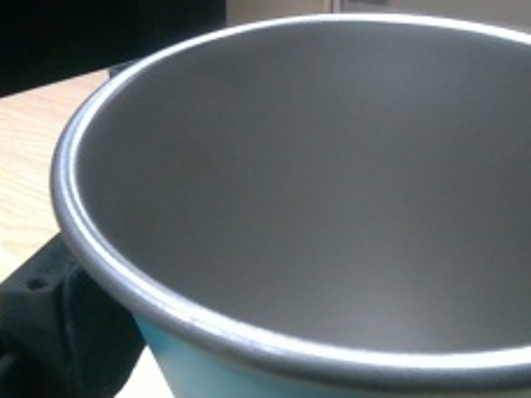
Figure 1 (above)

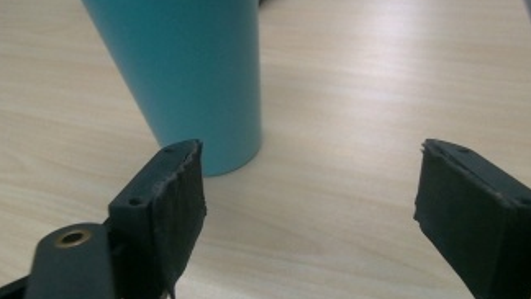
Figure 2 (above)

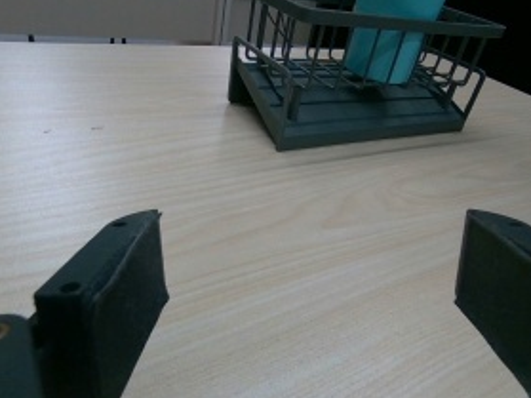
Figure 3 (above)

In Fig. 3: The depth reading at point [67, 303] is 64 mm.
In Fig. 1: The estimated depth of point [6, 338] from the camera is 73 mm.
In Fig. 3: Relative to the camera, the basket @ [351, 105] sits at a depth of 381 mm.
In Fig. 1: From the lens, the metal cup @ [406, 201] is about 142 mm away.
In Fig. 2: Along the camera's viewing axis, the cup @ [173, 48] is 143 mm out.
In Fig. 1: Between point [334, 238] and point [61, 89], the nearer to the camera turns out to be point [334, 238].
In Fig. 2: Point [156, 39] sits 140 mm from the camera.
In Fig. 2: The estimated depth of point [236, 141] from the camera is 191 mm.
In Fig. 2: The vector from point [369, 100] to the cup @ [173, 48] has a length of 150 mm.
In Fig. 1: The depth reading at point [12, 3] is 1280 mm.
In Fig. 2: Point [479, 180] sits 73 mm from the camera.
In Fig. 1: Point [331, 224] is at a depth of 151 mm.
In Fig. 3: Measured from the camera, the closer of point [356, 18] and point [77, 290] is point [77, 290].
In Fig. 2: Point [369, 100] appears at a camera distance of 246 mm.
